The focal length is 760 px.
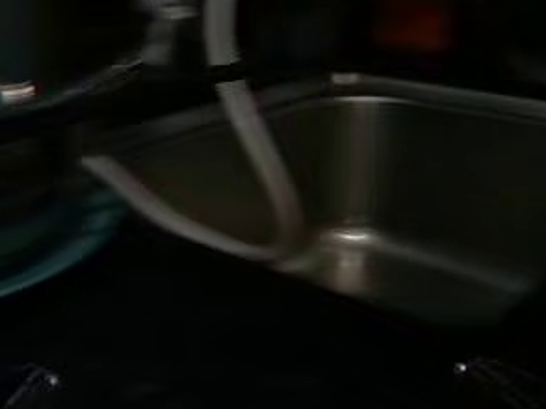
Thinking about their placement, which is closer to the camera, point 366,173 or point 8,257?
point 8,257

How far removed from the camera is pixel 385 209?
2.861 ft

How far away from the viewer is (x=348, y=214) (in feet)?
2.876

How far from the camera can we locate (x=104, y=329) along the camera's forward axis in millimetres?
304

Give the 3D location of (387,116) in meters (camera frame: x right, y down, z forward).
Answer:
(0.125, -0.097, 0.854)

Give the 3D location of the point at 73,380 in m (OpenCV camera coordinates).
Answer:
(-0.074, 0.065, 0.271)

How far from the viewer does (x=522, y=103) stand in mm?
783

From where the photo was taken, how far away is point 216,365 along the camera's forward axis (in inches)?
11.18

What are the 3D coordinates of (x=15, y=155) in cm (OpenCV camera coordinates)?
(-10.7, -2.1, 30.9)

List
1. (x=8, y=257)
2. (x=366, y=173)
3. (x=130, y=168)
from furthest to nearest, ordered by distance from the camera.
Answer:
(x=366, y=173) > (x=130, y=168) > (x=8, y=257)

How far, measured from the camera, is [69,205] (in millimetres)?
352

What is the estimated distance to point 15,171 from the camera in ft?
1.019

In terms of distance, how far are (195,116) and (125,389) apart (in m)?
0.463

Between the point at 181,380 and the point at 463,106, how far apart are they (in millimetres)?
613

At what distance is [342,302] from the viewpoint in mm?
334

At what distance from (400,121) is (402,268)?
0.528ft

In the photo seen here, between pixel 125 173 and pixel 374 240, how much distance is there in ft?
1.159

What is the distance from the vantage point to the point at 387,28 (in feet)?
3.059

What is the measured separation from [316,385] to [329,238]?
60.2 centimetres

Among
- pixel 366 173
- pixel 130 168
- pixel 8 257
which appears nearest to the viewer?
pixel 8 257

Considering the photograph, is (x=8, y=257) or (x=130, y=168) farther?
(x=130, y=168)

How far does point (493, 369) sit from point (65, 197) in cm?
27.7
